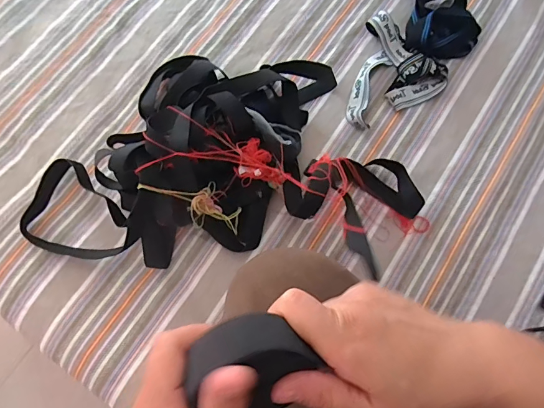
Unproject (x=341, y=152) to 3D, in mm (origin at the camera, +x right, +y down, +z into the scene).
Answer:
(103, -77, 589)

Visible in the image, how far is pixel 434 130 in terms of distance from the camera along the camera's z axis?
0.601 meters

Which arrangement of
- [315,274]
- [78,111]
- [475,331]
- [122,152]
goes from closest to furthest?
[475,331] < [315,274] < [122,152] < [78,111]

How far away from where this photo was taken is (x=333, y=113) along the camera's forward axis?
1.993 ft

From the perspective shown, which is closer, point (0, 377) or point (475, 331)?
point (475, 331)

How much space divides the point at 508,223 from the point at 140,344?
523 mm

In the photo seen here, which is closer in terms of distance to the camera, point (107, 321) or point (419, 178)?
point (107, 321)

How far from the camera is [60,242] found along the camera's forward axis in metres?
0.551

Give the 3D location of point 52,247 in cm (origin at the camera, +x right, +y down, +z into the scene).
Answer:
(-29.7, 5.9, 53.9)

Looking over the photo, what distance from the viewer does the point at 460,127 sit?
59.8 centimetres

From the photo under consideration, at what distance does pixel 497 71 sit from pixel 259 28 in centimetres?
38.4

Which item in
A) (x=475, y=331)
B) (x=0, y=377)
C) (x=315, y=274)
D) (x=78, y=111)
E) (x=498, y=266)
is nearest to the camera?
(x=475, y=331)

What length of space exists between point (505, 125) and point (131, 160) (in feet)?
1.754

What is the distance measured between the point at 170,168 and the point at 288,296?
0.310m

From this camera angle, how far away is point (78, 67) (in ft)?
2.110

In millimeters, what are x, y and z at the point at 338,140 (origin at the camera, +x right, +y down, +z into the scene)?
(99, -94, 594)

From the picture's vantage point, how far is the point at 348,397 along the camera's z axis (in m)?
0.218

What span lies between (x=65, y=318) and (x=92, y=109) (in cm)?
31.5

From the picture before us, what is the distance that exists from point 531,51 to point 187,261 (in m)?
0.628

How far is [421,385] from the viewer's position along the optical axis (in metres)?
0.216

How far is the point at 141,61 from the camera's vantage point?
0.647 m

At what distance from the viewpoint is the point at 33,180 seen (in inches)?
23.10

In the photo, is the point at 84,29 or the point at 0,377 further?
the point at 0,377
